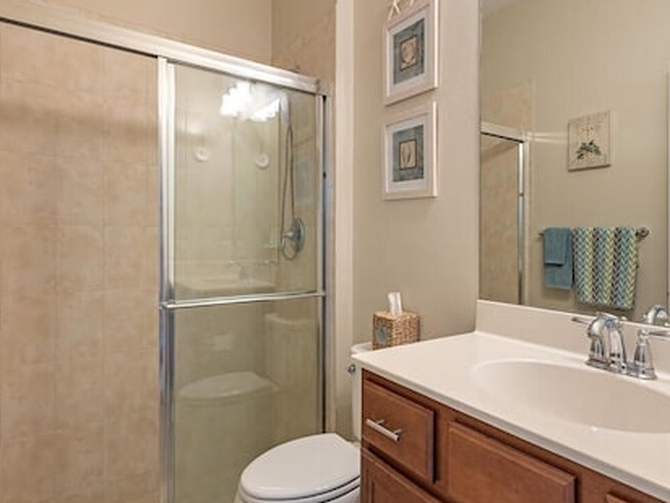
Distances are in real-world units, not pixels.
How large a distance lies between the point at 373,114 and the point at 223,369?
1278 millimetres

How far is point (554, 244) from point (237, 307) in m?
1.28

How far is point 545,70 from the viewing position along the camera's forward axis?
44.8 inches

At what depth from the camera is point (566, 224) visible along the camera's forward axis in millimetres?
1100

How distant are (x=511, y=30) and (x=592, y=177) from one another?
518mm

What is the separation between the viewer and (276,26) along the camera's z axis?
8.00 feet

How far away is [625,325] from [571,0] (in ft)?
2.85

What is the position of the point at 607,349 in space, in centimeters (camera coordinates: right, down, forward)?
(63, 22, 92)

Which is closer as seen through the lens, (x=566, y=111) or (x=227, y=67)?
(x=566, y=111)

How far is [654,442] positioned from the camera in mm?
594

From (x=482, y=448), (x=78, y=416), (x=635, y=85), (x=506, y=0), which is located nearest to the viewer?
(x=482, y=448)

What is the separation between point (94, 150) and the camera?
2.04 metres

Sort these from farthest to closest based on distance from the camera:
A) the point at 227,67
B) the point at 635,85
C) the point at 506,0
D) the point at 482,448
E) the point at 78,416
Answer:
the point at 78,416, the point at 227,67, the point at 506,0, the point at 635,85, the point at 482,448

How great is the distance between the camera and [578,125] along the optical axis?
1.07m

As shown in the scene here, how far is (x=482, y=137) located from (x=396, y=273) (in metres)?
0.63

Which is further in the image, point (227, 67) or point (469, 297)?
point (227, 67)

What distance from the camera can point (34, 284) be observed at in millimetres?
1935

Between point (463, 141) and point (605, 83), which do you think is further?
point (463, 141)

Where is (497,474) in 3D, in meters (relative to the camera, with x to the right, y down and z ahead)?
(0.28, 0.38, 0.71)

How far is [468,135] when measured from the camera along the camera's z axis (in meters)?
1.34

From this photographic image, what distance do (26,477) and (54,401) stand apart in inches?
12.7

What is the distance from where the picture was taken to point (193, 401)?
5.78ft

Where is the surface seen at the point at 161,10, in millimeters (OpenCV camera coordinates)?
(-883, -1248, 2172)
